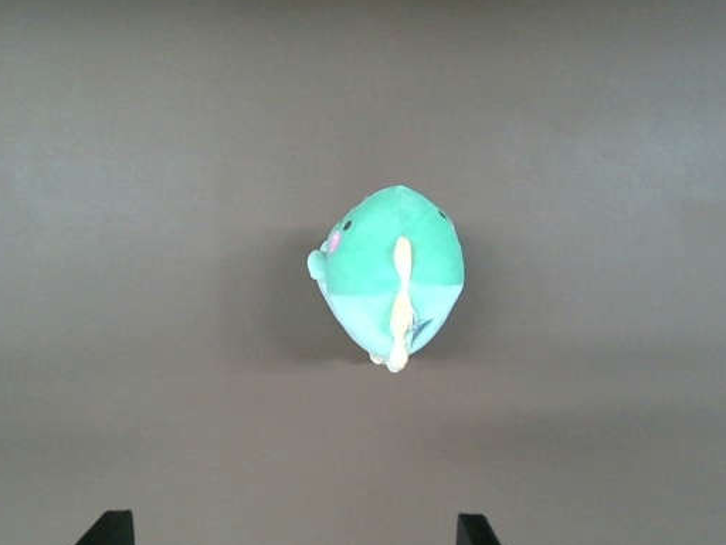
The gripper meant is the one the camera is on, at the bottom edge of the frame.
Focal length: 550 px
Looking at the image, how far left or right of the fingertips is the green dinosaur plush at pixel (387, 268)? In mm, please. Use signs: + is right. 48
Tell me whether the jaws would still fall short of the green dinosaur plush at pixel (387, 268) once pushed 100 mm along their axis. yes
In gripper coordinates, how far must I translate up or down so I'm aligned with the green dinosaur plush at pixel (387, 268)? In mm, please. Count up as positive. 74
